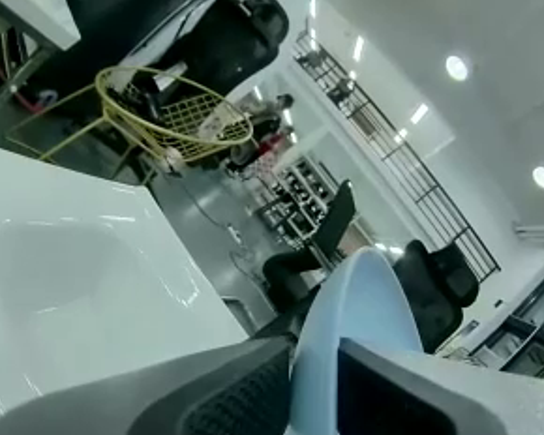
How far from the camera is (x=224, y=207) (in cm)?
315.3

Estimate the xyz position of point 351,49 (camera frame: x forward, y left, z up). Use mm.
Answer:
(5823, -1794, 3952)

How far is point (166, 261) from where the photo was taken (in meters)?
0.463

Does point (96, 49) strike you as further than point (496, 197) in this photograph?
No

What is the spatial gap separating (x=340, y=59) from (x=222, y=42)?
6.025 metres

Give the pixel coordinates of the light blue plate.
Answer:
(334,342)

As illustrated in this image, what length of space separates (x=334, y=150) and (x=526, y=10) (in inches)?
174.06

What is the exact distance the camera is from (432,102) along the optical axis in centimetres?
557.4

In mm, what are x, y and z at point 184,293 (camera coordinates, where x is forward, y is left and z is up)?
(451, 141, -122)

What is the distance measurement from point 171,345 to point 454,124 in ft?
22.922

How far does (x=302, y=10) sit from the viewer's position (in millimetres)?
3356

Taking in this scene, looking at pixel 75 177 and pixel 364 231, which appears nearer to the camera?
pixel 75 177

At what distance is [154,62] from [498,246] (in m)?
6.841

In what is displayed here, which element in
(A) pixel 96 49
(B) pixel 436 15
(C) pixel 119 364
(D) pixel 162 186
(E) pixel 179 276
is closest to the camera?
(C) pixel 119 364

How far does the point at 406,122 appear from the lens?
5.628m

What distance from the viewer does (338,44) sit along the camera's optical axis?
5937 mm

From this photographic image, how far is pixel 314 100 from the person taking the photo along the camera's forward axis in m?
5.725

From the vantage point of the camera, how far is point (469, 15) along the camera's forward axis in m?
3.744
